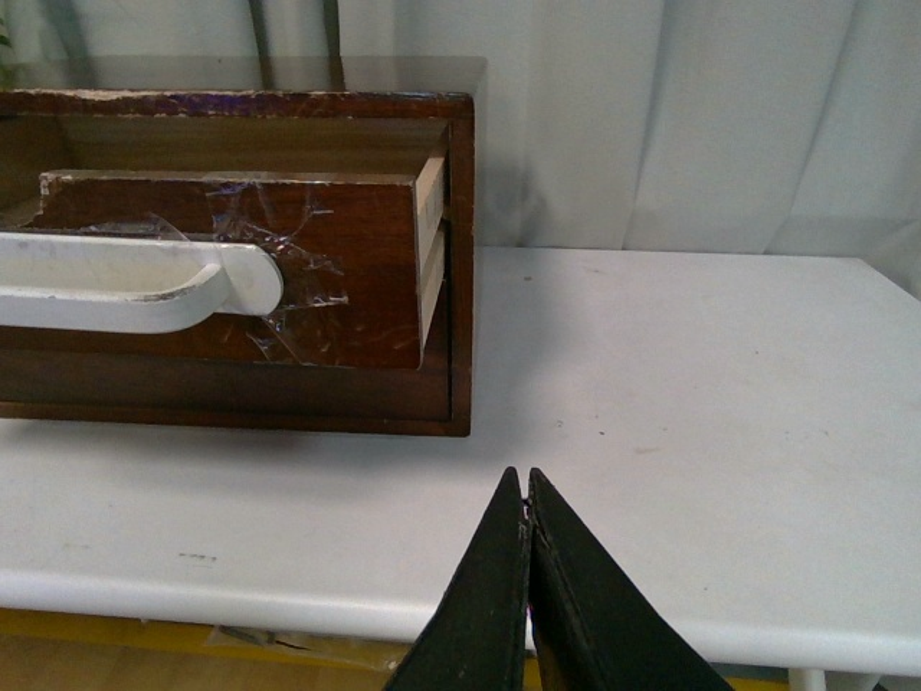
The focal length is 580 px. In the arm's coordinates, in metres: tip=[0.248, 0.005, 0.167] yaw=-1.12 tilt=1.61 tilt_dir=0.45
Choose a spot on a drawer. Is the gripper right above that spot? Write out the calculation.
Drawer: at (340, 197)
Going straight down, the gripper lands: below the image
Error right in the image ≈ -0.051 m
Error up in the image ≈ 0.125 m
Image right, in the arm's axes = (cos(yaw), sin(yaw)) = (cos(-1.12), sin(-1.12)) = (0.436, -0.900)
Image up, in the arm's axes = (-sin(yaw), cos(yaw)) = (0.900, 0.436)
Move = error right × image right + error up × image up = -0.051 × (0.436, -0.900) + 0.125 × (0.900, 0.436) = (0.090, 0.100) m
Target = tip + move = (0.248, 0.005) + (0.090, 0.100) = (0.338, 0.105) m
Distance to move = √(0.090² + 0.100²) = 0.135 m
Lined up (within 0.02 m)? 0.135 ≥ 0.02, so no
